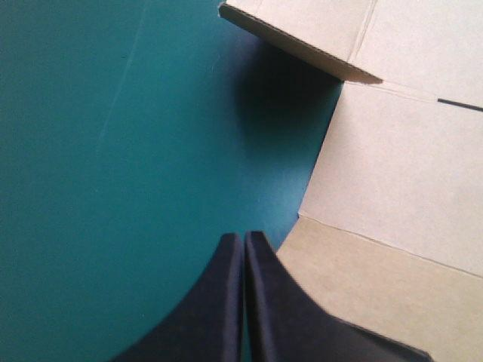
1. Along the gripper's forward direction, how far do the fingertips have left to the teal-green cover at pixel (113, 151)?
0.143 meters
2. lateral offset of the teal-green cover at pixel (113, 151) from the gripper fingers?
0.086 meters to the left
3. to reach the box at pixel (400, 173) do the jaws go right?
yes
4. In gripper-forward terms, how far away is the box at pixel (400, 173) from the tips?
0.101 meters
